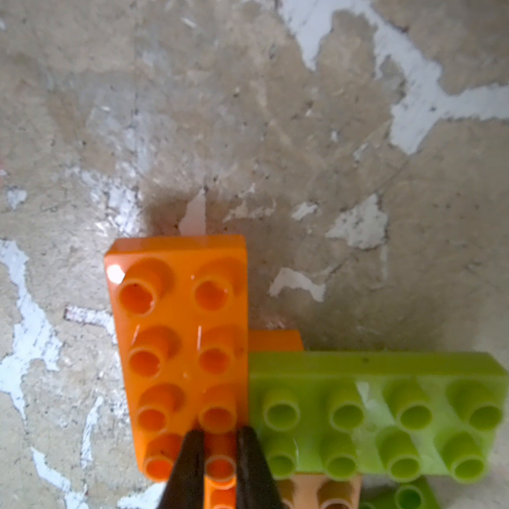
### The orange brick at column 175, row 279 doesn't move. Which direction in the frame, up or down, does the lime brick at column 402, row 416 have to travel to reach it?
Up

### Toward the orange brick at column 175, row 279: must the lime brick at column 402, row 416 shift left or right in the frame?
Left

